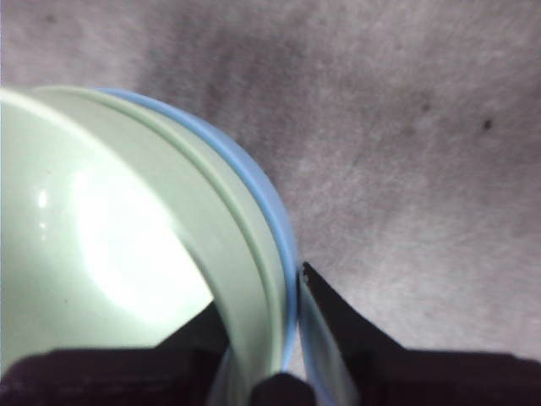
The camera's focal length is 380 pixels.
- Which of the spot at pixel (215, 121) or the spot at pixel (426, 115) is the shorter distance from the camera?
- The spot at pixel (426, 115).
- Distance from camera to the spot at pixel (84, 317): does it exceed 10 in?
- Nope.
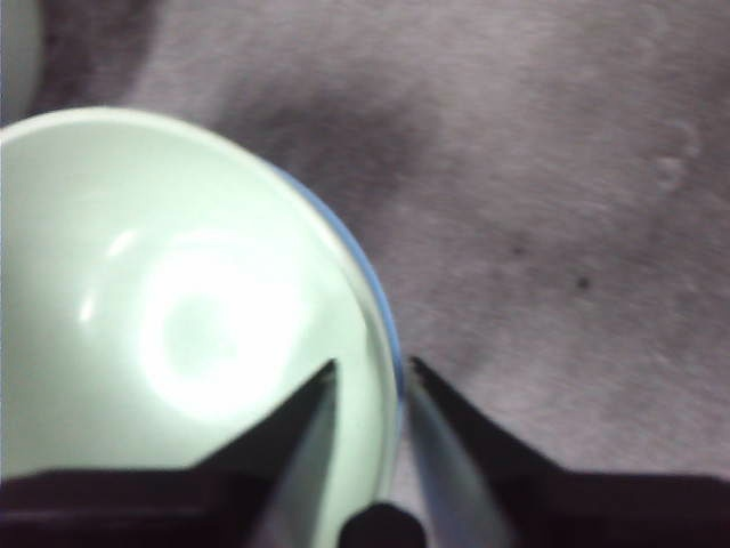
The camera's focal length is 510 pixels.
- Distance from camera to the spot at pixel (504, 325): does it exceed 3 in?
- Yep.
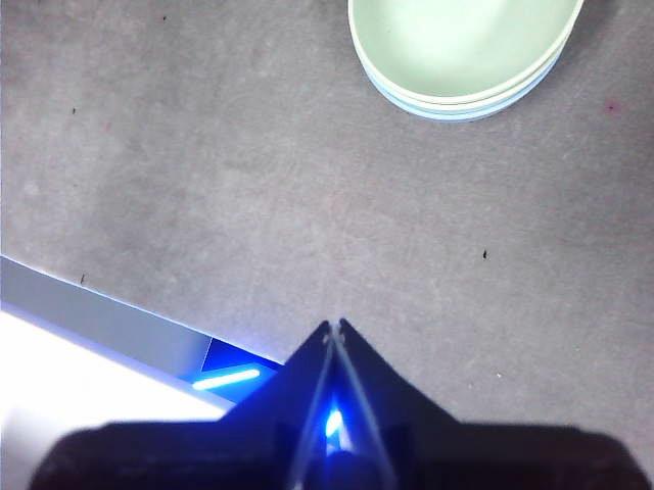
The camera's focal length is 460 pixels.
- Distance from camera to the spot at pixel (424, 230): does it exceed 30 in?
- Nope.
